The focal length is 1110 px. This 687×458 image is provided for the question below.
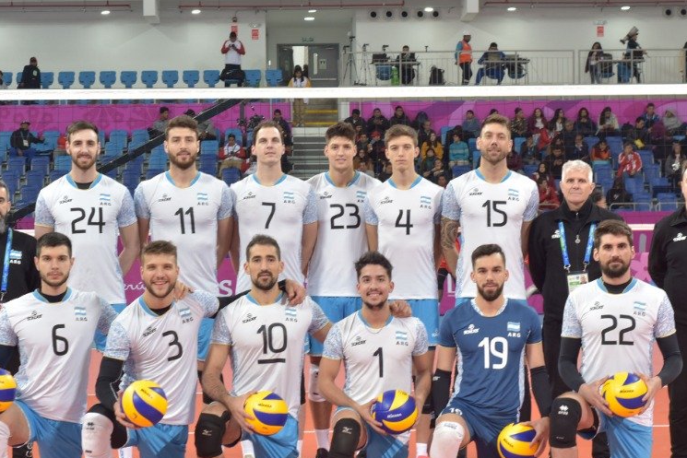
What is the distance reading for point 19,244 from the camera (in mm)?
6999

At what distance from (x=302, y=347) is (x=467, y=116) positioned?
17.2 meters

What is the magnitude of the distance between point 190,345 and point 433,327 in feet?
5.96

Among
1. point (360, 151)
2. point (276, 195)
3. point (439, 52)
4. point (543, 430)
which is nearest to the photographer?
point (543, 430)

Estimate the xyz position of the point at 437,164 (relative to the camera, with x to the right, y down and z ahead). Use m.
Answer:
(1.62, -1.11, 19.28)

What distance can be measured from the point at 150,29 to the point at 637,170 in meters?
14.5

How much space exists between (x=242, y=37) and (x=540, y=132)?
1073 cm

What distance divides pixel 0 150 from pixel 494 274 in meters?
15.2

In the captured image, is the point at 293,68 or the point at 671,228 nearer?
the point at 671,228

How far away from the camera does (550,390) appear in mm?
7047

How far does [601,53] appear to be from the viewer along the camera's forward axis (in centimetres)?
2722

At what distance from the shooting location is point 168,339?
6278 millimetres

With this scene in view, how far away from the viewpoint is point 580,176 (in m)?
7.09

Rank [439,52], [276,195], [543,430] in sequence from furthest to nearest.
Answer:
[439,52] > [276,195] > [543,430]

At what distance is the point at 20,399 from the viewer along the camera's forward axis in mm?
6224

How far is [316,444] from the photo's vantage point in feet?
28.3

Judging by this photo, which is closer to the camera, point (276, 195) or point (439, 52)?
point (276, 195)

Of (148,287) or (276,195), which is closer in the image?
(148,287)

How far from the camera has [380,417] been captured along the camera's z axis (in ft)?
19.6

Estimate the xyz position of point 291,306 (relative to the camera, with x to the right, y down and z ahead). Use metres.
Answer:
(-0.30, 0.45, 6.49)

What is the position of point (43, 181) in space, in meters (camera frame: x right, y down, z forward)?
(-4.79, -0.77, 17.73)

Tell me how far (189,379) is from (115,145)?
1476 cm

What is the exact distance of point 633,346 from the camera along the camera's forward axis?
20.7 ft
